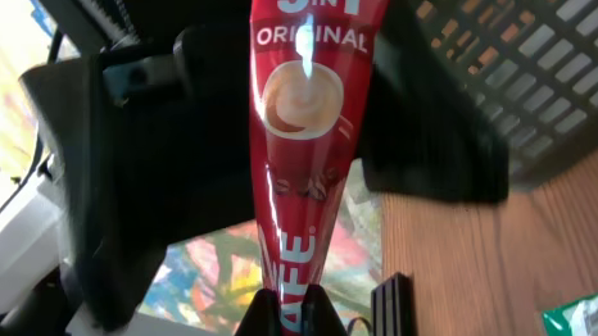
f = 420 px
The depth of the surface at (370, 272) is 111 cm.
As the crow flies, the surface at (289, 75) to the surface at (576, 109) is 40 cm.
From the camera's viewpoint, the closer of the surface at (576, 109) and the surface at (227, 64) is the surface at (227, 64).
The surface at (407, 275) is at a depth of 59 cm.
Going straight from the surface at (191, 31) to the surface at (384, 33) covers 6 cm.
